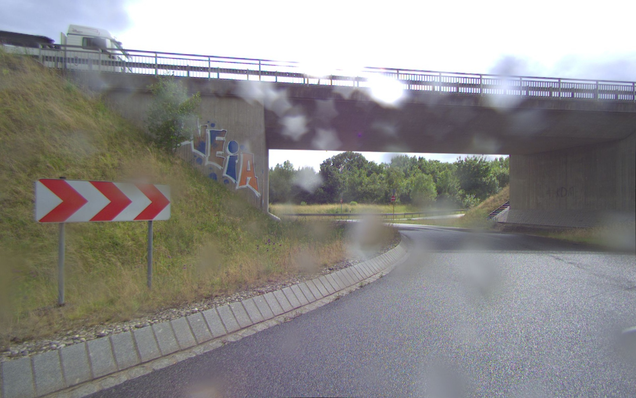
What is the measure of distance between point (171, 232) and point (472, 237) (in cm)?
1192

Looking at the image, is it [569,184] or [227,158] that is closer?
[227,158]

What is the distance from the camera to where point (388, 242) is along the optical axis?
968cm

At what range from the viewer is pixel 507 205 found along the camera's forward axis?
28656 mm

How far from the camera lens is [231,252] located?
7.86 m

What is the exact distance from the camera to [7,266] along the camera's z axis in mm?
5222

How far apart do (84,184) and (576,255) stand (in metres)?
12.1

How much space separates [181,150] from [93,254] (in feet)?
28.5

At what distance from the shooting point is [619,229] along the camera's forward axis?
1584 cm

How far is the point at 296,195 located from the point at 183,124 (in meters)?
67.5

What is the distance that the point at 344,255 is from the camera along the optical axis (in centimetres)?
712

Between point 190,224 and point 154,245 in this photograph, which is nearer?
point 154,245

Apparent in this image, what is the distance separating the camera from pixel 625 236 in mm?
14739

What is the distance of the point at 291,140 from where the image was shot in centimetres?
2127

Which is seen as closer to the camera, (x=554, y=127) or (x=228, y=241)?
(x=228, y=241)

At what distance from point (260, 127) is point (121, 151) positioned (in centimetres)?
612

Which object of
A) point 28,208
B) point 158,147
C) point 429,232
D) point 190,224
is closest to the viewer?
point 28,208

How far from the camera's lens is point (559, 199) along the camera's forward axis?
924 inches

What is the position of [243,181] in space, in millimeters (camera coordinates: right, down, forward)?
(-3392, -850, 14483)

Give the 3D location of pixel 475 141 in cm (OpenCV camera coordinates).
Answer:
(1028, -380, 2162)

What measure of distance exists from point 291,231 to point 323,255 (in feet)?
14.9

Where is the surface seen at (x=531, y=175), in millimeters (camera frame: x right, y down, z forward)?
(16774, -1989, 25974)

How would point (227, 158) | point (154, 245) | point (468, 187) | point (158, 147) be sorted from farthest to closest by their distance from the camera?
point (468, 187) → point (227, 158) → point (158, 147) → point (154, 245)
